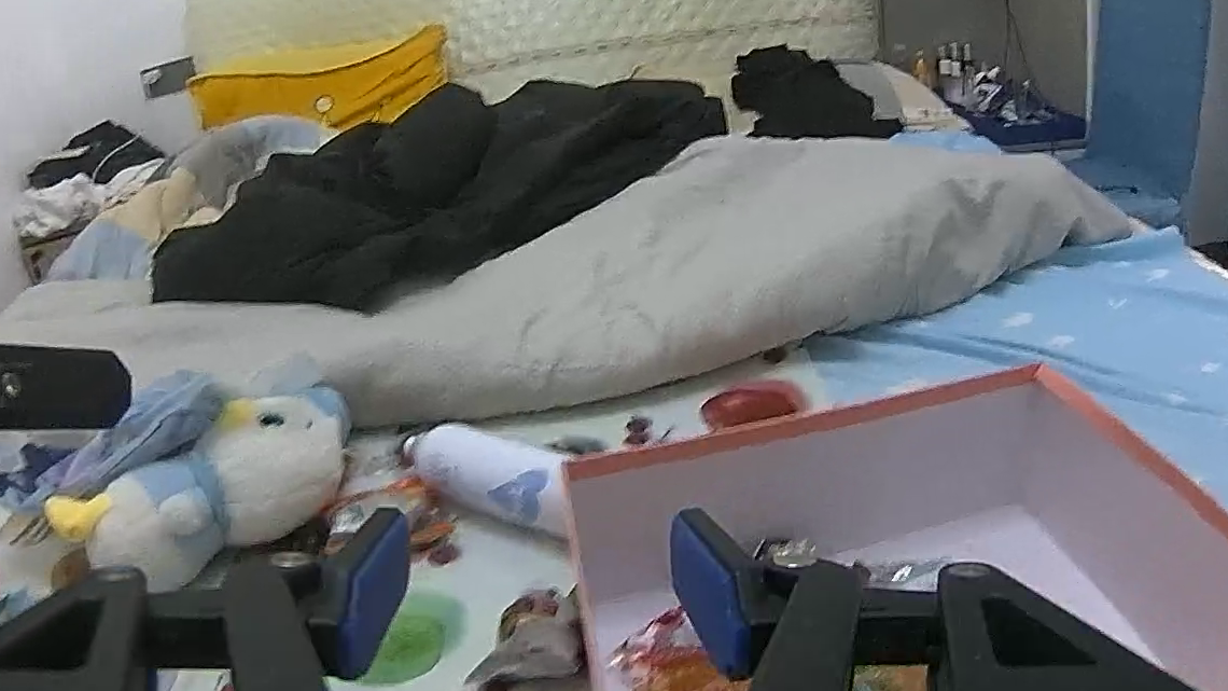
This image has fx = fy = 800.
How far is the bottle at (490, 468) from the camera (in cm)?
59.2
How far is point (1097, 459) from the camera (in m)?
0.402
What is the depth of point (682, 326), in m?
0.701
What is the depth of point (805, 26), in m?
1.878
